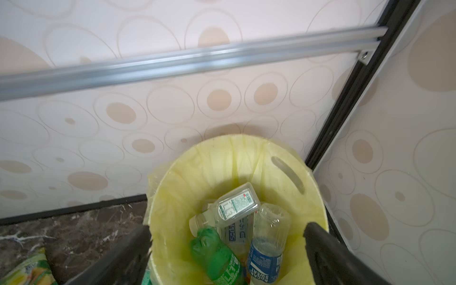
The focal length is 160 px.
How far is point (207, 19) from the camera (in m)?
0.26
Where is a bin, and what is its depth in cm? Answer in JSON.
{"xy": [228, 160], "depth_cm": 37.5}
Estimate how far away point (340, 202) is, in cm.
49.8
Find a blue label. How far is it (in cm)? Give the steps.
Position in the image: (263, 265)
Edge pixels: (248, 258), (278, 270)
Size in the image = sqrt((278 - 248)^2 + (270 - 258)^2) = 32 px
Real size: about 5.5 cm
Distance from the camera = focal length * real size / size in the image = 160 * 5.5 / 32 = 27.5 cm
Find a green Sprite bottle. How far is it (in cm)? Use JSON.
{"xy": [211, 253], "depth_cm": 29.5}
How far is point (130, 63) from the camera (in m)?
0.27
